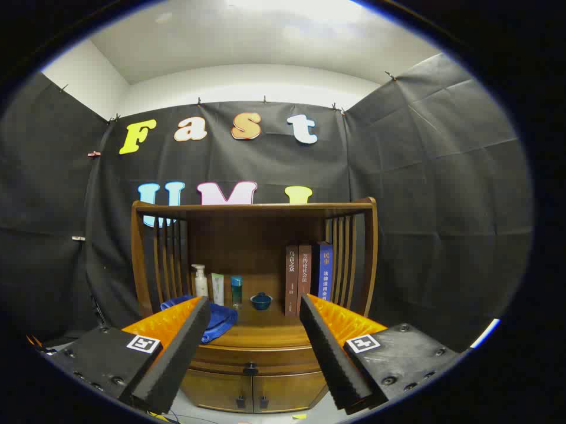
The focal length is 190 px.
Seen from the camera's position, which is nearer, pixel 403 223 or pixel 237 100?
pixel 403 223

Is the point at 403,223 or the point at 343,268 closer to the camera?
the point at 343,268

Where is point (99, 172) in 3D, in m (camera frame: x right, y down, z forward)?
(-1.238, -0.341, 0.847)

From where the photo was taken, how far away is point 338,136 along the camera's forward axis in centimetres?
130.7

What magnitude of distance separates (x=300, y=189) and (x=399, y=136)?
0.756 m

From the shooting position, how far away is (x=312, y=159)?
1210mm

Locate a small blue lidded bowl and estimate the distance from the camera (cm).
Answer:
(261,301), 56.3 cm

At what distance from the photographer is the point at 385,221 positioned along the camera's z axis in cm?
96.5

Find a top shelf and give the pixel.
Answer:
[252, 207]

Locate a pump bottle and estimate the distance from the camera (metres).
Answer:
[200,281], 0.566 metres

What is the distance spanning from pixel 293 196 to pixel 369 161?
0.585m

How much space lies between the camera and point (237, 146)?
1122 mm

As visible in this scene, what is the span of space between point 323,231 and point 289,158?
0.650 meters

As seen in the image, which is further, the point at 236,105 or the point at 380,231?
the point at 236,105

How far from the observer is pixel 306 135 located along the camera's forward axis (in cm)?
125.0

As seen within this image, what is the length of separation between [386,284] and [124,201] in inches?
64.01

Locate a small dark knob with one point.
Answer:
(250, 369)

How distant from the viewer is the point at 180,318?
0.091 m

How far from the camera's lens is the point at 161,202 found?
0.970m

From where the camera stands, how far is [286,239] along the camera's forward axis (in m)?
0.719

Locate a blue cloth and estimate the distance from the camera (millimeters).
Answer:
(220,318), 407 millimeters

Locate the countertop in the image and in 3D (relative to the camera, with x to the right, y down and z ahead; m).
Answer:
(267, 333), at (-0.029, 0.368, 0.416)

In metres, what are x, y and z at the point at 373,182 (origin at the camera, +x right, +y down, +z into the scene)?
(0.567, -0.210, 1.097)
